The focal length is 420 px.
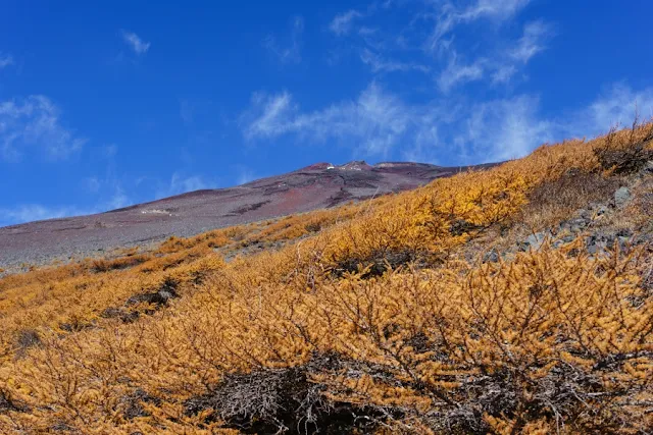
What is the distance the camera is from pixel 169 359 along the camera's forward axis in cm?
323

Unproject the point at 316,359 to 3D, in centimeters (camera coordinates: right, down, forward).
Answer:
(-7, 99, 295)

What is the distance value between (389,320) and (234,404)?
129cm

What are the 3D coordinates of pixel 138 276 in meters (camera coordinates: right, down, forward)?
(-4.96, 1.56, 11.15)

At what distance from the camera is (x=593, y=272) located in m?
2.38

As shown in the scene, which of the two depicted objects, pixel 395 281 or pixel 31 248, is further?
pixel 31 248

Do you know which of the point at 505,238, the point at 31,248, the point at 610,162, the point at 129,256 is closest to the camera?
the point at 505,238

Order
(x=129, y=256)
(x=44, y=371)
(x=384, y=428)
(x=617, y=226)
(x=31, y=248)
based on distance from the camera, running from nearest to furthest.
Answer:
(x=384, y=428) → (x=44, y=371) → (x=617, y=226) → (x=129, y=256) → (x=31, y=248)

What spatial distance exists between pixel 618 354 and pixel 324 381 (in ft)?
5.36

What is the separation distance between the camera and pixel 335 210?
55.3 ft

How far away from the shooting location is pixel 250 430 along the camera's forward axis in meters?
3.28

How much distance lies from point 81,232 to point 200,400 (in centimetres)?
2928

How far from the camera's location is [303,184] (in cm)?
4044

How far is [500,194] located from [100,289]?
9297 mm

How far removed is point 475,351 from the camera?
2234 mm

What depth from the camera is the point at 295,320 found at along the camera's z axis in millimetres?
2938

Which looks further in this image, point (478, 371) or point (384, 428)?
point (384, 428)

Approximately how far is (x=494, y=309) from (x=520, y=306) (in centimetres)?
17

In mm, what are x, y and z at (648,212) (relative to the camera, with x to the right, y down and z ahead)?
(3751, -59, 4930)

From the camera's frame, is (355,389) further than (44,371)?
No

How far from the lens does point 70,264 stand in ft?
56.5

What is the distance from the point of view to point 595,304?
2256 millimetres

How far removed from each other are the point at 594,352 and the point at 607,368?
0.32 ft
